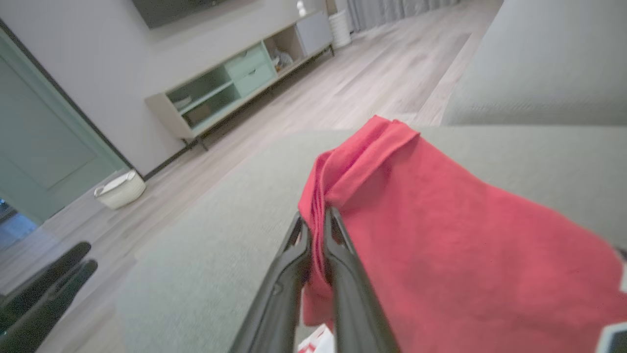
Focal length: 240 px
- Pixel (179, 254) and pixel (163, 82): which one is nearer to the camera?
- Pixel (179, 254)
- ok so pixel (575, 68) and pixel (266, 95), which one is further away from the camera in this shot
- Pixel (266, 95)
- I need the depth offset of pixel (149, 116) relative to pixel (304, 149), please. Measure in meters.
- 1.40 m
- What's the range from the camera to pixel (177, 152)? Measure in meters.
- 2.05 m
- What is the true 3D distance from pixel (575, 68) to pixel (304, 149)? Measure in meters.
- 0.46 m
